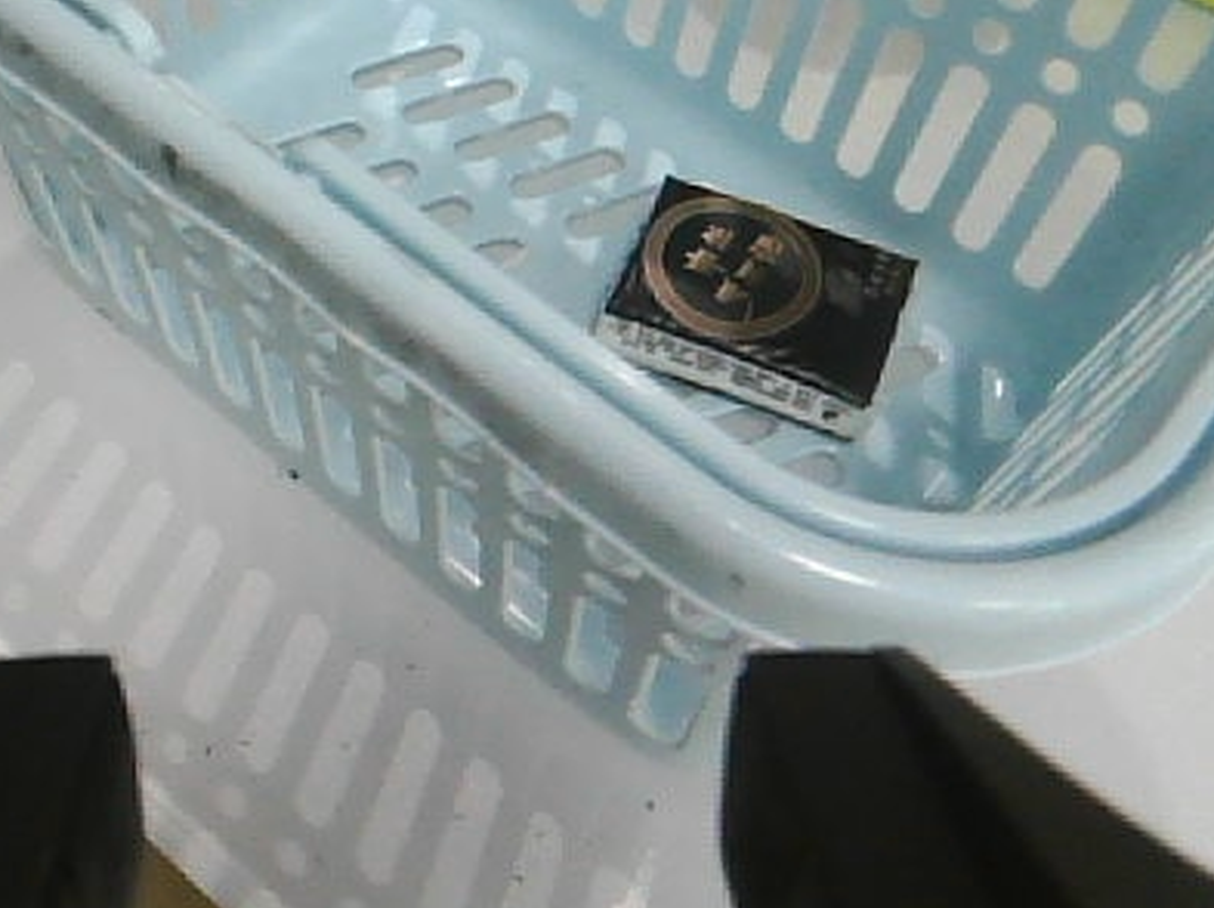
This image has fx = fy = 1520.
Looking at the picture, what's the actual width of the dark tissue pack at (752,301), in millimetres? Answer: My estimate is 72 mm.
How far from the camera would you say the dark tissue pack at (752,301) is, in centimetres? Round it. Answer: About 41 cm.
